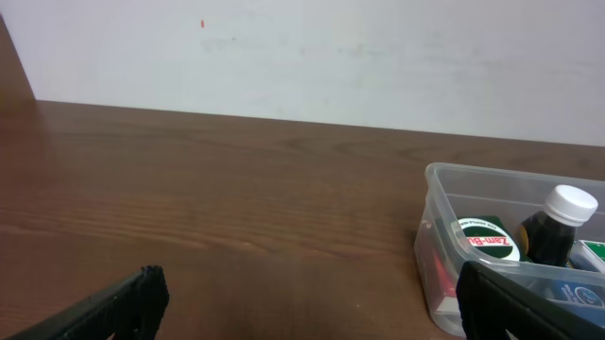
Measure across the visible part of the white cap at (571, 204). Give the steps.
Actual span ≈ 3.1 cm
Edges: (561, 222), (580, 189)
Apparent span = √((580 - 561)² + (222 - 189)²) = 38 px
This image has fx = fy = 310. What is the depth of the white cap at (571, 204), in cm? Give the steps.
Depth = focal length · actual span / apparent span = 310 · 3.1 / 38 = 25.3 cm
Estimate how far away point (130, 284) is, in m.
0.08
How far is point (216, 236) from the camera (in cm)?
33.3
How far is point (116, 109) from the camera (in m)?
0.60
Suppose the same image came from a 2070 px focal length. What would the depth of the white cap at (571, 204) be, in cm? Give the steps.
Depth = focal length · actual span / apparent span = 2070 · 3.1 / 38 = 168.9 cm
